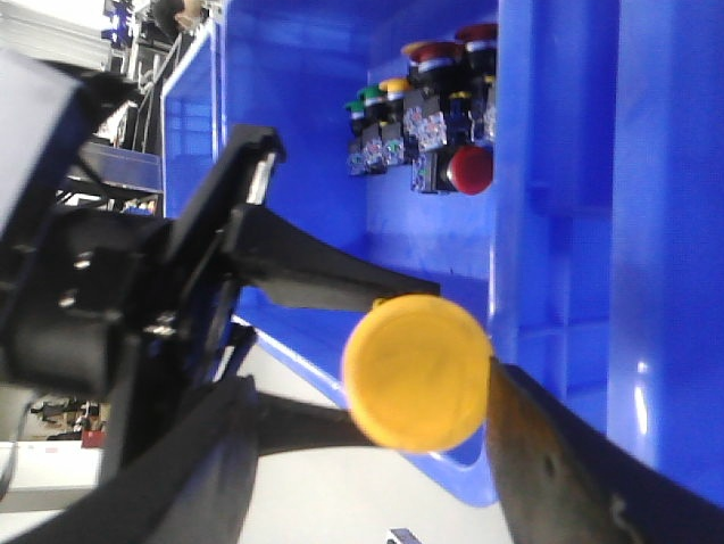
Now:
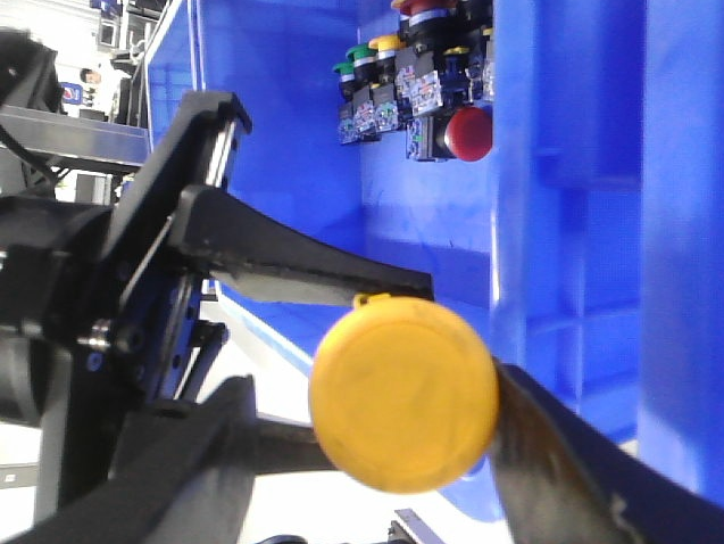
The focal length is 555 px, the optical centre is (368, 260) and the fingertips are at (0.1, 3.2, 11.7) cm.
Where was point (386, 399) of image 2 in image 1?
[404, 372]
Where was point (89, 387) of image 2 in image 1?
[147, 371]
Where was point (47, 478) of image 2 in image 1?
[114, 445]
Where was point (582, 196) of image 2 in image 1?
[568, 223]
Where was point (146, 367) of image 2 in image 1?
[192, 357]
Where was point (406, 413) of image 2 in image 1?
[422, 387]
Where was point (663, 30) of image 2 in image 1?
[629, 88]
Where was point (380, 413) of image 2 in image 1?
[399, 383]
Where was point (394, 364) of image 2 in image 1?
[410, 345]
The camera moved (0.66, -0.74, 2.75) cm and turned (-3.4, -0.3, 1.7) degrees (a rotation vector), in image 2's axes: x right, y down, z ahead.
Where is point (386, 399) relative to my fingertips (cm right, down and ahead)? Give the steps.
In image 1: (404, 372)
Lens distortion: small
Corrected for the turn = (404, 372) rotated by (3.4, 0.3, -1.7) degrees = (409, 337)
Parallax in y = 337 − 399 = -62 px
Pixels from centre = 337 − 260 = 77 px
Depth = (focal length × move down − pixels from centre × move ahead) ÷ parallax = (555 × (-0.74) − 77 × 2.75) ÷ (-62) = (-410.7 − 211.75) ÷ (-62) = -622.45 ÷ (-62) = 10.0 cm
Right of the camera = (x − centre x) × depth ÷ focal length = (386 − 368) × 10.0 ÷ 555 = 0.3 cm
Down from the camera = (y − centre y) × depth ÷ focal length = (399 − 260) × 10.0 ÷ 555 = 2.5 cm
From the fingertips = (right, down, depth) − fingertips = (0.3, 2.5, 10.0) − (0.1, 3.2, 11.7) = (0.2, -0.7, -1.7) cm
Between the fingers? maybe
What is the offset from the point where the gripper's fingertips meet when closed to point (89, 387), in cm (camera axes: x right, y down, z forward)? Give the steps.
In image 1: (147, 371)
Lens distortion: small
Corrected for the turn = (147, 371) rotated by (3.4, 0.3, -1.7) degrees = (155, 343)
Parallax in x = 155 − 89 = 66 px
Pixels from centre = 155 − 368 = -213 px
Depth = (focal length × move right − pixels from centre × move ahead) ÷ parallax = (555 × 0.66 − (-213) × 2.75) ÷ 66 = (366.3 − (-585.75)) ÷ 66 = 952.05 ÷ 66 = 14.4 cm
Right of the camera = (x − centre x) × depth ÷ focal length = (89 − 368) × 14.4 ÷ 555 = -7.2 cm
Down from the camera = (y − centre y) × depth ÷ focal length = (387 − 260) × 14.4 ÷ 555 = 3.3 cm
From the fingertips = (right, down, depth) − fingertips = (-7.2, 3.3, 14.4) − (0.1, 3.2, 11.7) = (-7.3, 0.1, 2.7) cm
Between the fingers? no
